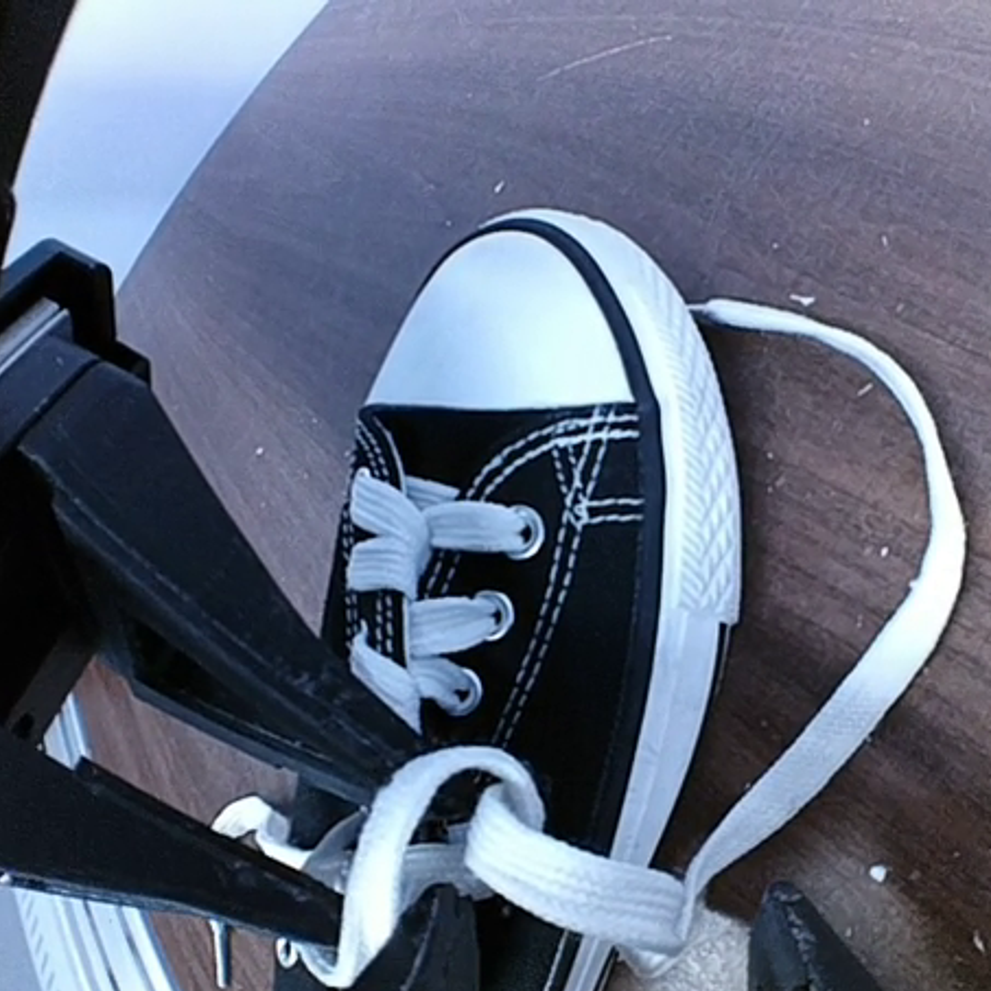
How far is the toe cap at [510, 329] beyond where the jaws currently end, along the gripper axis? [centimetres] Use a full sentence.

The approach depth from the fingertips to the toe cap at [510, 329] is about 8.2 cm.

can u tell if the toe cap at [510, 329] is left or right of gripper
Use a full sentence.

To line up with the toe cap at [510, 329], the gripper must shift left.

